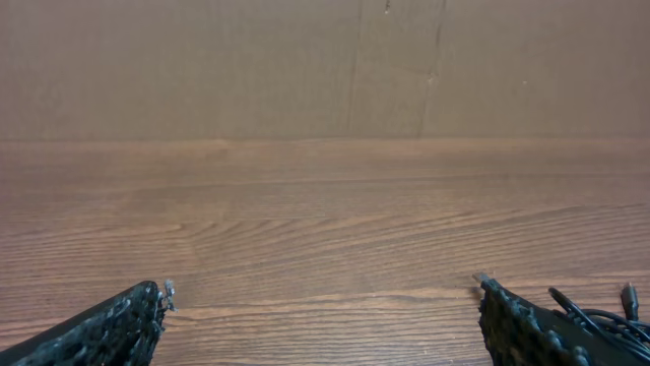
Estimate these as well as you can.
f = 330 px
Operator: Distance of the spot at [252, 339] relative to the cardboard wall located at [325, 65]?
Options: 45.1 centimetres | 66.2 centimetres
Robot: 45.1 centimetres
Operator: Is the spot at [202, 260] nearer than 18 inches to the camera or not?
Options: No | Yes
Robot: Yes
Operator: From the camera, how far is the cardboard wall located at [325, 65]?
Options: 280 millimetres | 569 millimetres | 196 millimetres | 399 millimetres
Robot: 569 millimetres
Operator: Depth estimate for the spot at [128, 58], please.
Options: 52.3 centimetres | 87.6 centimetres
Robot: 52.3 centimetres
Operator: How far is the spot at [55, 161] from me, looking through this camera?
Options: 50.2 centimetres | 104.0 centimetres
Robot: 50.2 centimetres
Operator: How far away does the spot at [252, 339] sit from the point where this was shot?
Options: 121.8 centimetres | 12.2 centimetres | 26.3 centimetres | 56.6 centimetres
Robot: 26.3 centimetres
